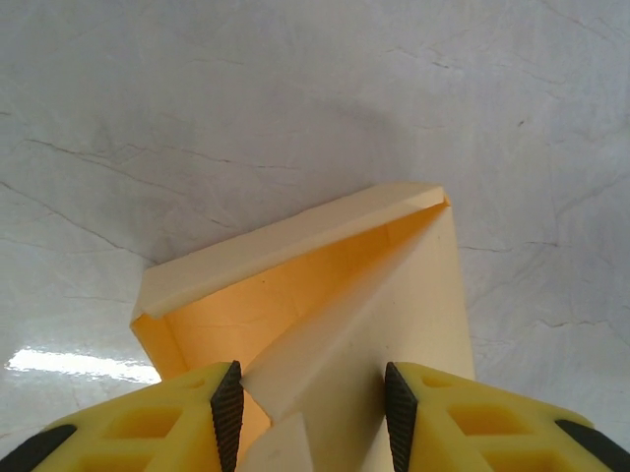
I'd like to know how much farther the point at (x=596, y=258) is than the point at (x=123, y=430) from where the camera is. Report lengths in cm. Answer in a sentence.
My estimate is 16.9 centimeters.
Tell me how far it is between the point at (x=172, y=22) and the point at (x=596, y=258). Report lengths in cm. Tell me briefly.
Somewhere around 26.1 centimeters.
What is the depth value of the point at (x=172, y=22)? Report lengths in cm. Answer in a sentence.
Its depth is about 12.6 centimeters.
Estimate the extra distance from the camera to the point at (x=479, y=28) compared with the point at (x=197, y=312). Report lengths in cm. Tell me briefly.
Estimated 2.7 centimeters.
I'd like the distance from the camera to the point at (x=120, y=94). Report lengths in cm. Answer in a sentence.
Its depth is about 12.5 centimeters.
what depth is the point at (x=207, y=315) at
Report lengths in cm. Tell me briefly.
14.5 centimeters from the camera.
